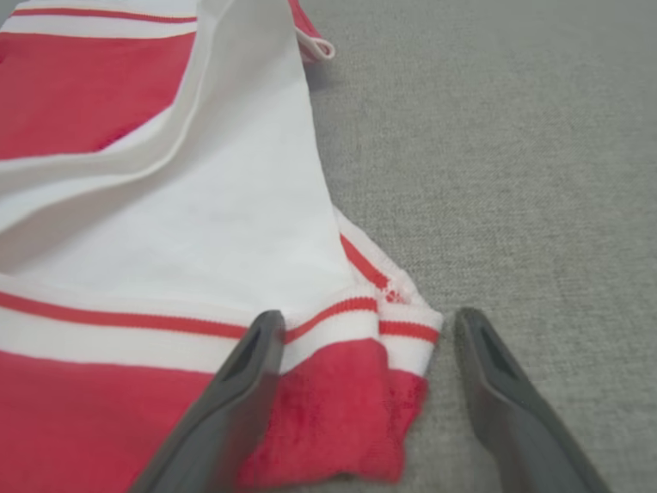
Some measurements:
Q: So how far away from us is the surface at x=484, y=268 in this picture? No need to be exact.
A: Close to 106 millimetres.
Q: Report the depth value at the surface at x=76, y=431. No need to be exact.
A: Close to 95 millimetres.
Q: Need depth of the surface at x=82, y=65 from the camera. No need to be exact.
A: Estimated at 205 millimetres.
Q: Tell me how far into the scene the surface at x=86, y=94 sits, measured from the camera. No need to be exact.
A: Estimated at 193 millimetres.
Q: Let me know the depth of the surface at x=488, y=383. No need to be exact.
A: It's about 77 millimetres away.
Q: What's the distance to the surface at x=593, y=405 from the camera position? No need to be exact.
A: Somewhere near 82 millimetres.
